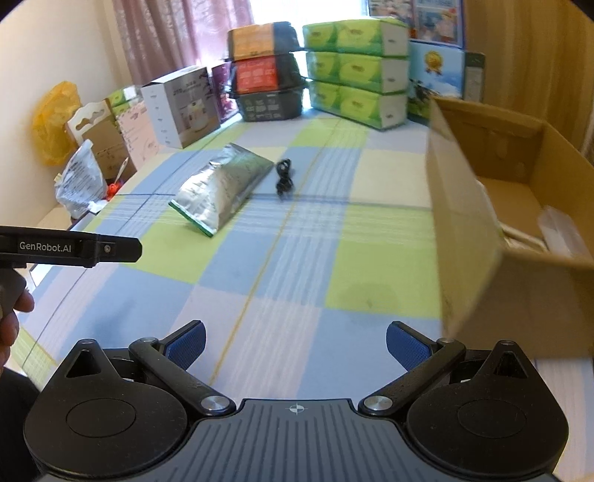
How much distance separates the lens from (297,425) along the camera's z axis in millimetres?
50

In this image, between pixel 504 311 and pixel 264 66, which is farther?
pixel 264 66

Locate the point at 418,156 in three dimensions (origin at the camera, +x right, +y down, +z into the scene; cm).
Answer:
(22.6, -18.4, 45.2)

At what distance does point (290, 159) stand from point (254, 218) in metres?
0.135

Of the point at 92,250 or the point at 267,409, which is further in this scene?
the point at 92,250

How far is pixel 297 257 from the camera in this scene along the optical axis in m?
0.316

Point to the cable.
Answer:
(284, 177)

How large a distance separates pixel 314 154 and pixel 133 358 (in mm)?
481

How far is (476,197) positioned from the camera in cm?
15.6

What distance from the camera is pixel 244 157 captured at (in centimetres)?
42.5

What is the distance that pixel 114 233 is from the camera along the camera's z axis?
16.02 inches

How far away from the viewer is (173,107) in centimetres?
53.4

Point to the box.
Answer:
[495, 204]

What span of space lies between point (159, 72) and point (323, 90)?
1548 millimetres

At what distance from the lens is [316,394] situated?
20.3 cm

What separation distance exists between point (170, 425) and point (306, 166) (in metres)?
0.459

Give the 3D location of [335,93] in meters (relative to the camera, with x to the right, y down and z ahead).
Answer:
(0.097, -0.393, 0.583)

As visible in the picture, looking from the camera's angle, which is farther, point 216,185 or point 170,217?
point 170,217

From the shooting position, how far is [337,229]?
1.119 ft

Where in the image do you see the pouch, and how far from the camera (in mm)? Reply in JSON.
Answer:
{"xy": [221, 188], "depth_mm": 379}
